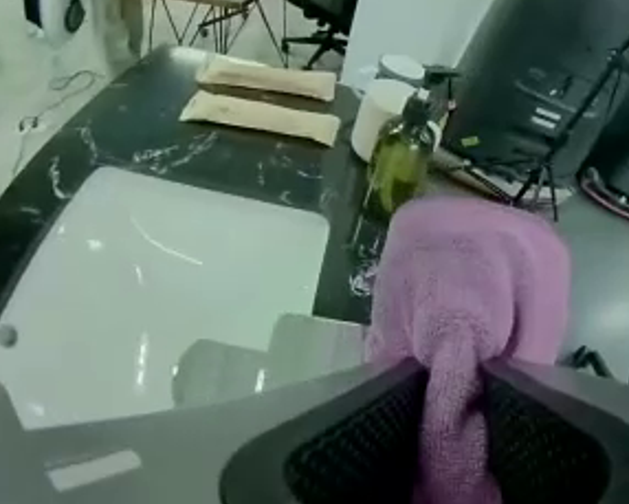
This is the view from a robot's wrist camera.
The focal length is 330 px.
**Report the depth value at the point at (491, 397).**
around 0.092 m

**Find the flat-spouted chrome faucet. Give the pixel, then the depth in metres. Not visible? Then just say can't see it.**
can't see it

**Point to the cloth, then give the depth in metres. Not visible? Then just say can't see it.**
(460, 282), 0.103 m

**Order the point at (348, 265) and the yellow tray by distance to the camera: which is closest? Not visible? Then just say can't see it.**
can't see it

